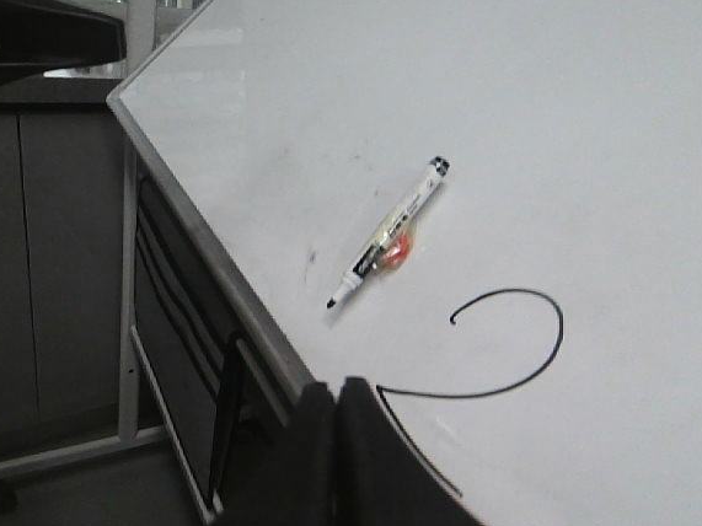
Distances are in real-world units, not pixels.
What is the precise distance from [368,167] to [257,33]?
326 mm

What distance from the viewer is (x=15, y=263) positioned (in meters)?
1.03

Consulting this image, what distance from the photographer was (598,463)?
30.2cm

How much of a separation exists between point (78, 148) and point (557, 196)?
32.81 inches

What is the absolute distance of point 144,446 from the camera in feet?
4.48

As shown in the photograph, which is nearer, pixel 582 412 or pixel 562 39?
pixel 582 412

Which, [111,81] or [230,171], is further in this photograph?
[111,81]

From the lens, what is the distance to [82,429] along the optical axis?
1303mm

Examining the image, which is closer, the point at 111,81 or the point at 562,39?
the point at 562,39

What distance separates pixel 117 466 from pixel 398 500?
141.4cm

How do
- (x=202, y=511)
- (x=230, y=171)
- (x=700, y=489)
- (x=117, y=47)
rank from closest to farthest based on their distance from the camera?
(x=700, y=489), (x=117, y=47), (x=230, y=171), (x=202, y=511)

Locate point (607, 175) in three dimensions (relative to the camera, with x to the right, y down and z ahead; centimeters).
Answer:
(16.0, -5.5, 38.0)

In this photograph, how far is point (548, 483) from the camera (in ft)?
1.01

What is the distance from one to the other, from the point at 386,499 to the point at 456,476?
0.919 feet

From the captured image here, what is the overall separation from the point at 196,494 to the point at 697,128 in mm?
744

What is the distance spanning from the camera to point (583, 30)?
0.45 metres

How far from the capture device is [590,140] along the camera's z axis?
0.40 meters

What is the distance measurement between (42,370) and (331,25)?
0.92 meters

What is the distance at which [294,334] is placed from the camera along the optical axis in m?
0.45

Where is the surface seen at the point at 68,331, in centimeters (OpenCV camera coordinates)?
(-54.4, 13.1, 115.7)

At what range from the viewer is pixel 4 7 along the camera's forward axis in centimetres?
28.9

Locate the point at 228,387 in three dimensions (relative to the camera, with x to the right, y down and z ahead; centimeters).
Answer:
(-13.6, 13.8, 66.7)

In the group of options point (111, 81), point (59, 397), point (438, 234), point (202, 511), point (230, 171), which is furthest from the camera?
point (59, 397)
